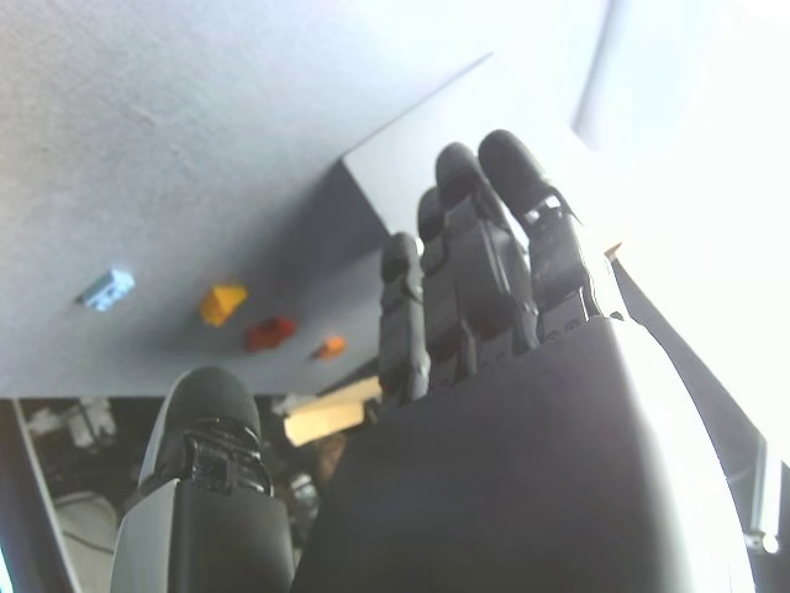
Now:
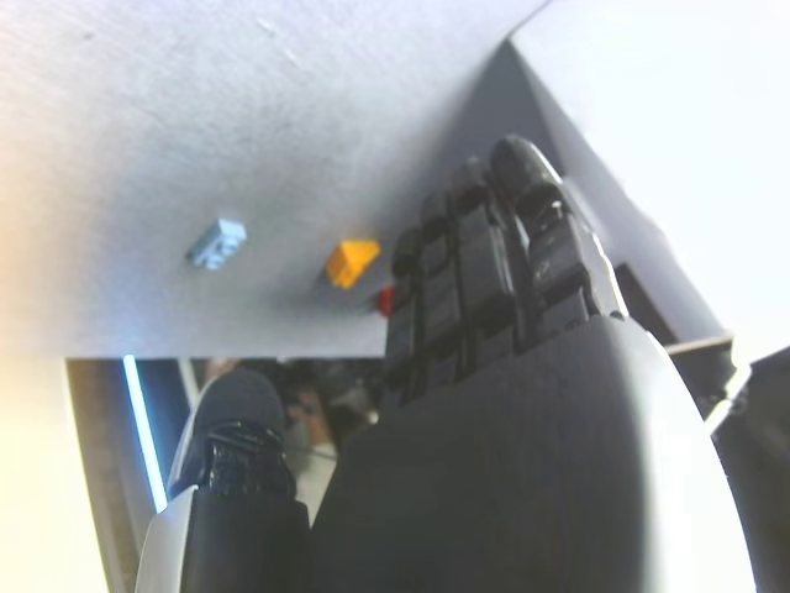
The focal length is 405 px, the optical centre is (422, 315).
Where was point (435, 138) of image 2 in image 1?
[291, 213]
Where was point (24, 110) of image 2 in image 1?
out of view
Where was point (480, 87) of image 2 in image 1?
[322, 182]
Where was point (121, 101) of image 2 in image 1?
[54, 189]
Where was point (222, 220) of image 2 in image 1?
[115, 270]
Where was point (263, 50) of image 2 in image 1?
[165, 160]
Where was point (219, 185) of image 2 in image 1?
[116, 245]
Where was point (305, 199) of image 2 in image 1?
[186, 254]
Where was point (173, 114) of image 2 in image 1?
[91, 197]
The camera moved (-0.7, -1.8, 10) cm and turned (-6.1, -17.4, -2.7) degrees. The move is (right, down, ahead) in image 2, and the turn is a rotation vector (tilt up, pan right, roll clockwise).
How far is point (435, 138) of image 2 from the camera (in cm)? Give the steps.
Same point in image 1: (291, 213)
Lens distortion: small
Without the rotation = (291, 213) rotated by (6.1, 17.4, 2.7) degrees = (422, 168)
Parallax in y = 168 - 138 = 30 px
Pixels from centre = 168 - 315 = -147 px
Depth = (focal length * move down - pixels from centre * move ahead) / parallax = (405 * (-1.8) - (-147) * 10) / 30 = (-729 - (-1470)) / 30 = 741 / 30 = 24.7 cm
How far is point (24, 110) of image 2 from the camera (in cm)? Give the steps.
Same point in image 1: out of view, so can't triangulate
Depth ~ 14.0 cm
